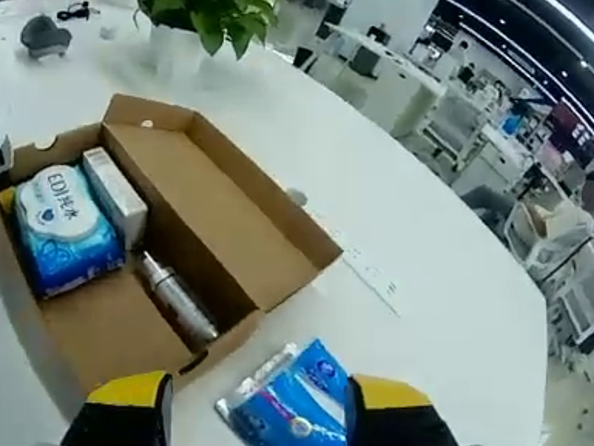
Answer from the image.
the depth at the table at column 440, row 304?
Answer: Roughly 52.3 centimetres.
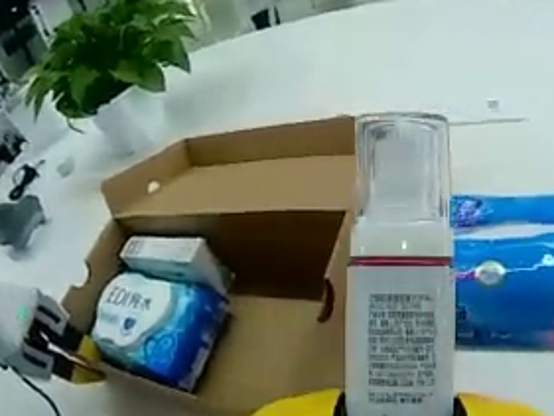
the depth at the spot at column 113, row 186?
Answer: Roughly 44.5 centimetres.
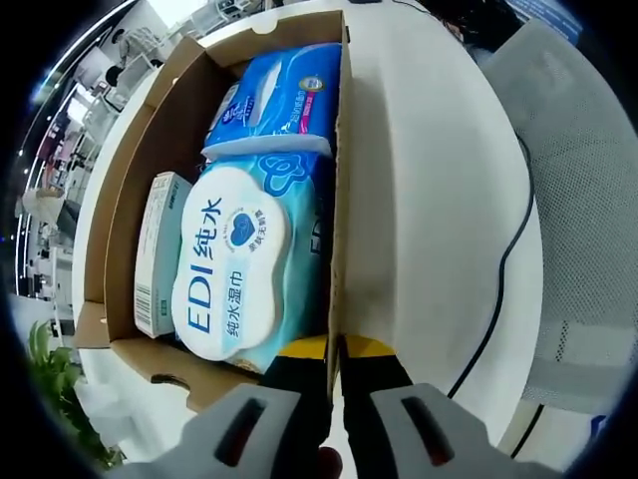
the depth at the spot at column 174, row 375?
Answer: Roughly 7.1 centimetres.
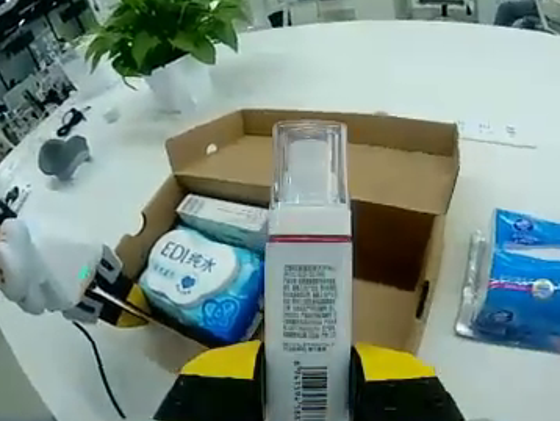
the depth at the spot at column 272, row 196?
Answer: Roughly 10.7 centimetres.
